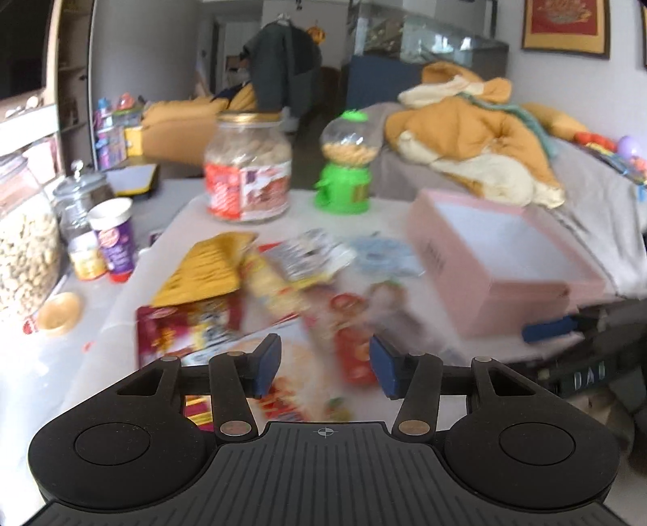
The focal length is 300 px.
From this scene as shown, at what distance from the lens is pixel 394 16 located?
120.4 cm

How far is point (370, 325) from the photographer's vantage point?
0.727 feet

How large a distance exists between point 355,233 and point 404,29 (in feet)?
5.36

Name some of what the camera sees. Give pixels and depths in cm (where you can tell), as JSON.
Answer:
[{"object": "red label", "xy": [247, 178], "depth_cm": 35.0}, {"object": "white-and-red rice cracker packet", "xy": [299, 376], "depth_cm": 18.1}, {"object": "green candy dispenser", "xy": [346, 170], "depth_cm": 42.4}, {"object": "open pink box", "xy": [497, 267]}, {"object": "red packet", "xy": [352, 356], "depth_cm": 20.7}, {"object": "peanut jar", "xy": [24, 251]}]

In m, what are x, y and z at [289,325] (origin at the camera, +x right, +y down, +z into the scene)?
(-0.025, 0.041, 0.213)

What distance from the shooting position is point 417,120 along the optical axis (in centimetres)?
102.3

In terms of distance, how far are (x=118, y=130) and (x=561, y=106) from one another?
3.44 metres

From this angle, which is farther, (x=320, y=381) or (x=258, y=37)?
(x=258, y=37)

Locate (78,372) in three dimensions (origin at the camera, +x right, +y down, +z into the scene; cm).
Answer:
(-19.9, 8.5, 17.3)

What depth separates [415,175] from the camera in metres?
1.02

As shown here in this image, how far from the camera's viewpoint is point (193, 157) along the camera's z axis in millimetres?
1427

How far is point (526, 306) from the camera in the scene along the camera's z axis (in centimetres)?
26.5

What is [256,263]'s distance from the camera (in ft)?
0.89

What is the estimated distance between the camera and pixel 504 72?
1.35 metres

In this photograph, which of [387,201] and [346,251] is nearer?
[346,251]

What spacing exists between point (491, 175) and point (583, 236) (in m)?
0.39

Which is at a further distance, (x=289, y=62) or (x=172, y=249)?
(x=289, y=62)

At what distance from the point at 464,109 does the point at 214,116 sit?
114.1 cm
